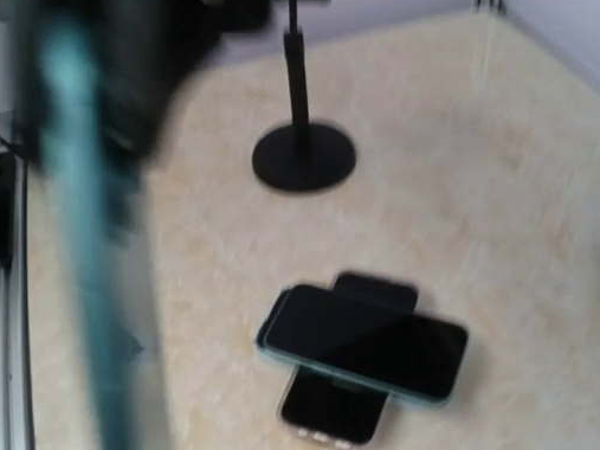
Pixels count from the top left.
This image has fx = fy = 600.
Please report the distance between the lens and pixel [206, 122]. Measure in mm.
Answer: The depth is 725 mm.
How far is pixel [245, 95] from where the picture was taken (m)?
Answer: Approximately 0.761 m.
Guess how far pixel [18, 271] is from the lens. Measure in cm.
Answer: 56.6 cm.
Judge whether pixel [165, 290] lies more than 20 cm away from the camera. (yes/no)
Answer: Yes.
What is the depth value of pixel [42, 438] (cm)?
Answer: Approximately 43.7 cm.
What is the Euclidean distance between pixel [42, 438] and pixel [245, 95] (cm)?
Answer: ~48.5 cm
